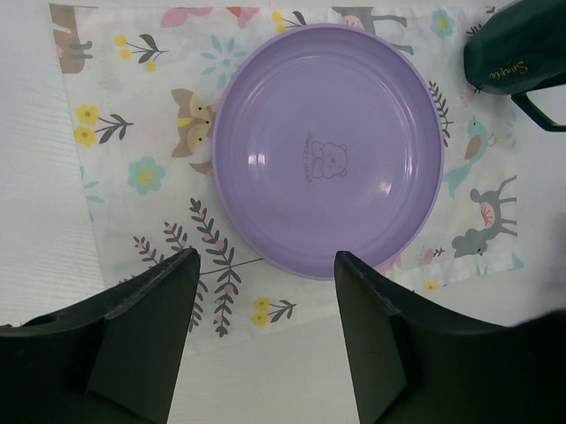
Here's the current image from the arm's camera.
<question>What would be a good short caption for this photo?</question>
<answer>Gripper above a tableware setting</answer>
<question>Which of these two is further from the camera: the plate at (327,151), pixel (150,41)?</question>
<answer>plate at (327,151)</answer>
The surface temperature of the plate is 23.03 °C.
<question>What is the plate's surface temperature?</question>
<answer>23.03 °C</answer>
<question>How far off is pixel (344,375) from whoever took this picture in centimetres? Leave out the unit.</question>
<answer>31.9</answer>
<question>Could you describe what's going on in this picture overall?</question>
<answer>A view from above shows a round purple plate resting on a placemat printed with animals, flowers and leafy sprigs, on a pale surface. A dark green cup with a handle lies at the upper right. Two dark gripper fingers reach in from the bottom edge.</answer>
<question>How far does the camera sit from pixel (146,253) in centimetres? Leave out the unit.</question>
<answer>25.5</answer>
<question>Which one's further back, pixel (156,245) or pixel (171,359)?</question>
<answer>pixel (156,245)</answer>
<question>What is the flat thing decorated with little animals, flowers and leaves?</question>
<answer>A placemat</answer>
